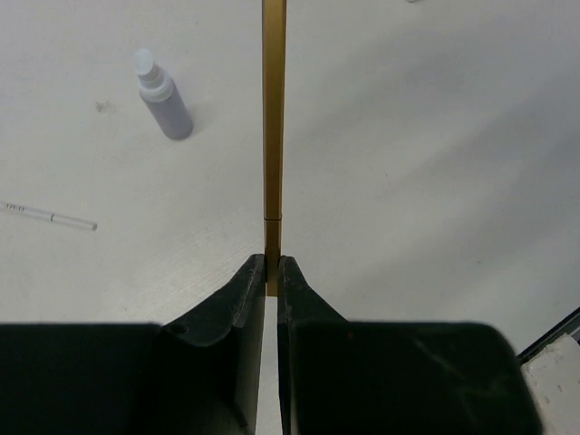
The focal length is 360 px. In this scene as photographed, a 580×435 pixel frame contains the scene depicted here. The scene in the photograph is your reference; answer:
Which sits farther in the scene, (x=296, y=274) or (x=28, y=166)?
(x=28, y=166)

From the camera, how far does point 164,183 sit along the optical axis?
35.3cm

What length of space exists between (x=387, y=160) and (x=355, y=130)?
1.86 inches

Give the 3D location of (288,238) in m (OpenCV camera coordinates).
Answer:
(0.002, 0.015, 0.351)

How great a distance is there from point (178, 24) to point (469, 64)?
33.6cm

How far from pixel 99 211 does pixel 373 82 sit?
1.046 feet

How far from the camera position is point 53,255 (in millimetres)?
332

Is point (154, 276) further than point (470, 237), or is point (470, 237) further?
point (470, 237)

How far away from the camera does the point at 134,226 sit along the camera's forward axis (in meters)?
0.34

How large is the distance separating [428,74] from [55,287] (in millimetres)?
446

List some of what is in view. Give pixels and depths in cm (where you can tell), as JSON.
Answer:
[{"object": "tan flat stick", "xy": [275, 118], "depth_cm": 10.9}, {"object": "thin clear rod", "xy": [50, 215]}]

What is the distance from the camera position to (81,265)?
0.33 meters

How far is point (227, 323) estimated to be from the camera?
0.266 ft

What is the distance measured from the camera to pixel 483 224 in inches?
14.48

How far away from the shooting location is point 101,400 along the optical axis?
0.105ft

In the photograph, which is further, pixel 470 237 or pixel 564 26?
pixel 564 26

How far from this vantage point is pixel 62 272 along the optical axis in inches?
12.97

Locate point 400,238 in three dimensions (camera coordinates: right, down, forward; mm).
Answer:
(115, 15, 358)
